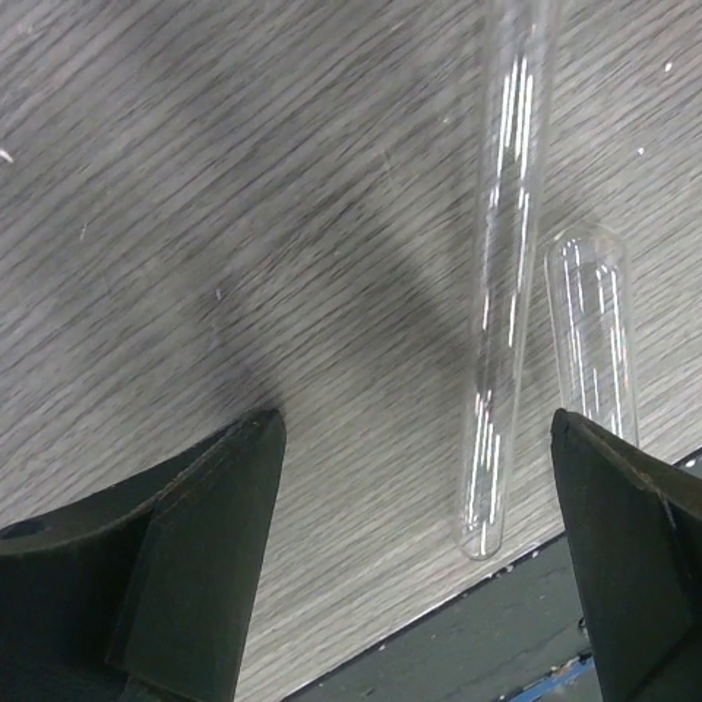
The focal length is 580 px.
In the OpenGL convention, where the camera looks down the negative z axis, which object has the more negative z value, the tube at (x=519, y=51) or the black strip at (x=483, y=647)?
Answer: The black strip.
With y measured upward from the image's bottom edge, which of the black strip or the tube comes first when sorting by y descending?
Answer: The tube.
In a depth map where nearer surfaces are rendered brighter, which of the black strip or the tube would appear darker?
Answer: The black strip.
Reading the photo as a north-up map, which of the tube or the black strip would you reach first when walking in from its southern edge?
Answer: The black strip.
